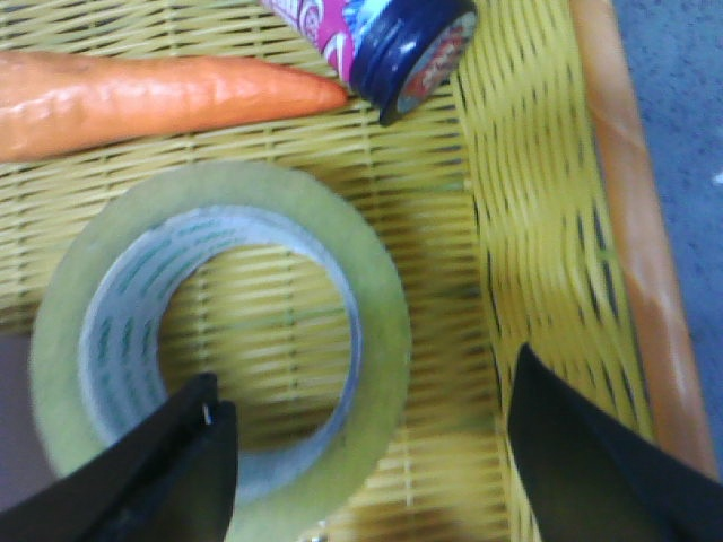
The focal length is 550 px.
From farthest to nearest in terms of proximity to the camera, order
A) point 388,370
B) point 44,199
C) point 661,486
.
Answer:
point 44,199, point 388,370, point 661,486

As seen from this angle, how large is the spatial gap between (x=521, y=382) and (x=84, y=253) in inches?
5.09

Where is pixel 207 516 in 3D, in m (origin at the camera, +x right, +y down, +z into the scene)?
(-0.027, 0.046, 0.100)

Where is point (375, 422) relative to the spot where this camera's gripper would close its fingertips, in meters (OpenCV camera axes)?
(0.002, 0.014, 0.039)

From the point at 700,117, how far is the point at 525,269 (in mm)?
107

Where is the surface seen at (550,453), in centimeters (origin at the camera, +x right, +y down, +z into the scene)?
(3.2, 3.3, 9.4)

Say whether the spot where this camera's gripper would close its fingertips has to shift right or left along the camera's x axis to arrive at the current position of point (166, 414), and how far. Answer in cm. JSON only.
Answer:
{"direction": "left", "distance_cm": 3.5}

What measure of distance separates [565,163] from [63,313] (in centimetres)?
15.3

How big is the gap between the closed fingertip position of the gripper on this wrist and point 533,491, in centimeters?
3.4

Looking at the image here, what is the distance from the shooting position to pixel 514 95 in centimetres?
18.7

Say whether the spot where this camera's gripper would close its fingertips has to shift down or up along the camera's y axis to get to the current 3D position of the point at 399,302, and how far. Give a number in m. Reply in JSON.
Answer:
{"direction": "up", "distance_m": 0.019}

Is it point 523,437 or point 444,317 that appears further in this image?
point 444,317

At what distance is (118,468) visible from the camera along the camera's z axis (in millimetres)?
78

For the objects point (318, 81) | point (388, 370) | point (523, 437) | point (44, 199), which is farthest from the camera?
point (44, 199)

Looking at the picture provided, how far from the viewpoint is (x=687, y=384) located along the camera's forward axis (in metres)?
0.140

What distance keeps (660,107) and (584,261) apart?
0.106 m

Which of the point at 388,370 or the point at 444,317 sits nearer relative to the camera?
the point at 388,370

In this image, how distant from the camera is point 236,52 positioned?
0.220m

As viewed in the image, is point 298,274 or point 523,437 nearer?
point 523,437

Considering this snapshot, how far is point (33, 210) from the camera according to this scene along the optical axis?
8.73 inches

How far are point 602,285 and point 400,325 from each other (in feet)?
0.187

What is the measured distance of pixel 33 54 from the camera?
0.625 ft

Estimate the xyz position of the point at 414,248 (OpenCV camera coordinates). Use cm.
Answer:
(2.2, -0.3, 21.3)

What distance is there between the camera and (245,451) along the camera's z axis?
204 mm

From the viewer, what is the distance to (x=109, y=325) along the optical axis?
0.171 m

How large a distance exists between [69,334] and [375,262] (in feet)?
0.298

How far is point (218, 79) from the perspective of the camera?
7.62 inches
